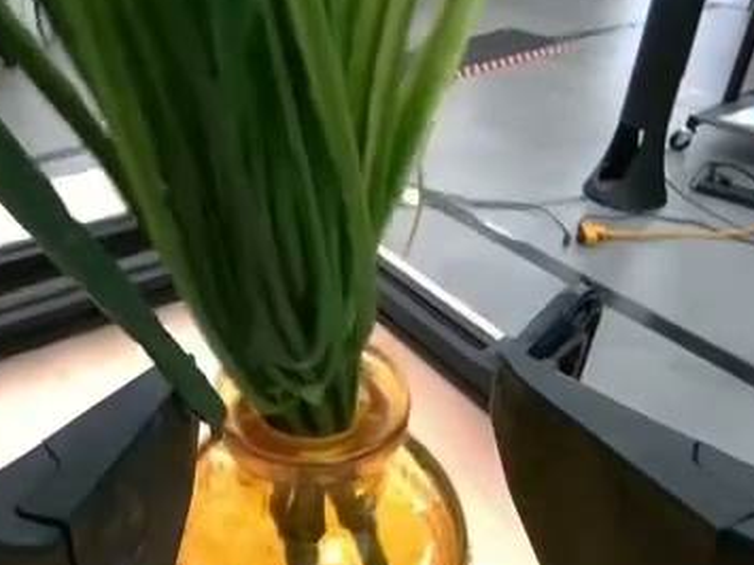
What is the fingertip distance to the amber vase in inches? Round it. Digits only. 1
